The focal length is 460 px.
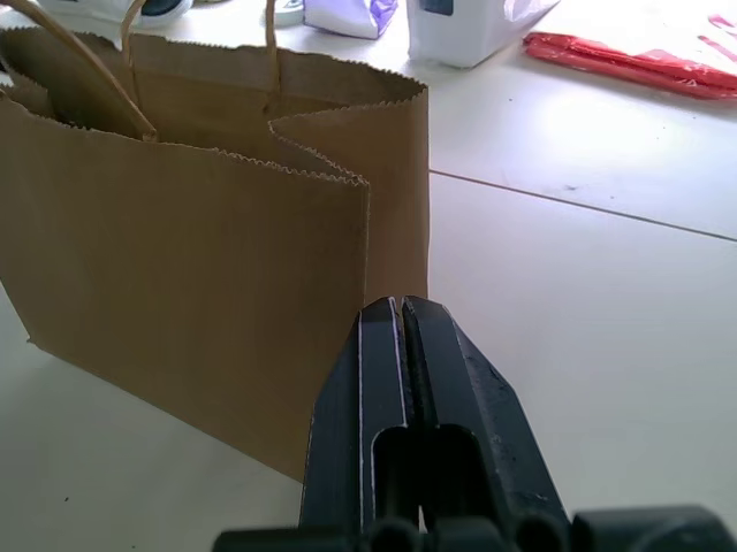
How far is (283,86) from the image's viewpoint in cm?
14.0

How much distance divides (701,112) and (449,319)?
43.4cm

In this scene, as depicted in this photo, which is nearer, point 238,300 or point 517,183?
point 238,300

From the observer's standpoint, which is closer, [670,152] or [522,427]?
[522,427]

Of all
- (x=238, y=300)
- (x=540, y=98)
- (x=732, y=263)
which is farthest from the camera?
(x=540, y=98)

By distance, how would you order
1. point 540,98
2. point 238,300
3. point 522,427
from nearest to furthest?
point 522,427 < point 238,300 < point 540,98

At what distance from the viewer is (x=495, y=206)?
308 mm

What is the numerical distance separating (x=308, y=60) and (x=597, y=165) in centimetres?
28.0

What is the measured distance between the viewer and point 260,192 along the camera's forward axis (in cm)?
10.2

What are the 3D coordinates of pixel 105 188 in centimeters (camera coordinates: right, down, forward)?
(-7.3, -2.5, 12.8)

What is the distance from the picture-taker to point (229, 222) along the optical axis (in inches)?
4.39

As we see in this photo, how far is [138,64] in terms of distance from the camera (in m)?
0.157

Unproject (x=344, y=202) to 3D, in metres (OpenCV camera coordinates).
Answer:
(-0.004, -0.015, 0.093)

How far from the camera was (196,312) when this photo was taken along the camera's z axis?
135mm

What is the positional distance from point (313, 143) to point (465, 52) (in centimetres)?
39.1

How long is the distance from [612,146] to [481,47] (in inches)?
6.64

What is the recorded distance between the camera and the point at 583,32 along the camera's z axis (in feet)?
1.364

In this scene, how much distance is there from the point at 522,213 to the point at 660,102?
21.3cm

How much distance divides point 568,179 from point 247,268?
0.284 meters

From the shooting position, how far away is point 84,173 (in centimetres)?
12.9

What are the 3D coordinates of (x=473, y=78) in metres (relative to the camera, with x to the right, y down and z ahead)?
(0.107, -0.191, 0.435)

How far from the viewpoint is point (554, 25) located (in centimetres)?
42.8

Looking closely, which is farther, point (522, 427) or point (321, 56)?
point (321, 56)
